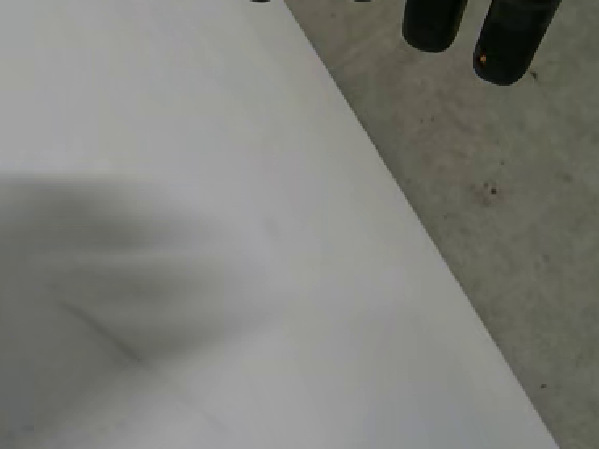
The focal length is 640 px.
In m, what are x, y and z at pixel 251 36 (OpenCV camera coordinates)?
(-0.042, -0.161, 0.544)

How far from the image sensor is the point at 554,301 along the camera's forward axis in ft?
2.095

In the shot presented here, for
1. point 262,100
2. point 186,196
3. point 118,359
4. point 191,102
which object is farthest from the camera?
point 262,100

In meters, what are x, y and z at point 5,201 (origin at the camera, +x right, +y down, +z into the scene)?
(-0.102, -0.008, 0.211)

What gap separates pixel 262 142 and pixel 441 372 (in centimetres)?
21.0

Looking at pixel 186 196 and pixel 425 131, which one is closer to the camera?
pixel 186 196

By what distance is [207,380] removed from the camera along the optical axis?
24.8cm

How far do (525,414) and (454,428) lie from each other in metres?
0.206

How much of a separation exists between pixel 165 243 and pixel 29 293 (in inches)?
3.27

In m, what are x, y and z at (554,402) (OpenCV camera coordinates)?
(0.245, 0.173, 0.642)

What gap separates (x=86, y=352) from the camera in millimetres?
205

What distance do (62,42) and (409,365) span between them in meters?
0.289

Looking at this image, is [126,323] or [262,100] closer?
[126,323]

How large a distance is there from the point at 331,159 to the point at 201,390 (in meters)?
0.329

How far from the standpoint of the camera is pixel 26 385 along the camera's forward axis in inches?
7.06

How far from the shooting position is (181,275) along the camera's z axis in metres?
0.271

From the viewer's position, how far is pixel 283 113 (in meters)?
0.499

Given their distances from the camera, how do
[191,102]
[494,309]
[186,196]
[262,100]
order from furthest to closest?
[494,309] → [262,100] → [191,102] → [186,196]

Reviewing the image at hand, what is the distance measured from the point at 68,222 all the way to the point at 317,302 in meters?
0.171

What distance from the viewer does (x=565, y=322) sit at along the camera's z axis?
635 mm

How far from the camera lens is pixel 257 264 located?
331 mm

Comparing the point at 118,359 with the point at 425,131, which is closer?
the point at 118,359

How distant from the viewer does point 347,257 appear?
1.452ft
